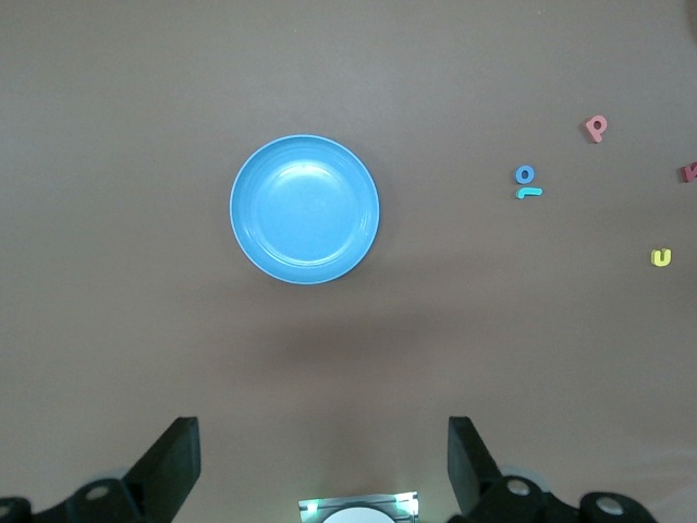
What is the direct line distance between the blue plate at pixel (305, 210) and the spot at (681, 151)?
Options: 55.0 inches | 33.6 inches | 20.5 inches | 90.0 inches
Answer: 20.5 inches
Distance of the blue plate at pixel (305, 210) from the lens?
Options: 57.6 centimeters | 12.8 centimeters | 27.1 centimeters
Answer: 57.6 centimeters
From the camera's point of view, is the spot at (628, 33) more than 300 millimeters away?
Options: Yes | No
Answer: Yes
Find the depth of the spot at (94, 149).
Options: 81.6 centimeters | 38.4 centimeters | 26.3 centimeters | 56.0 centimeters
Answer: 56.0 centimeters
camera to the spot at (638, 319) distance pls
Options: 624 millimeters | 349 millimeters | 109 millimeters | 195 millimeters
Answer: 624 millimeters
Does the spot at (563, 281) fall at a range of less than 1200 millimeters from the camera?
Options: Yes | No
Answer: Yes
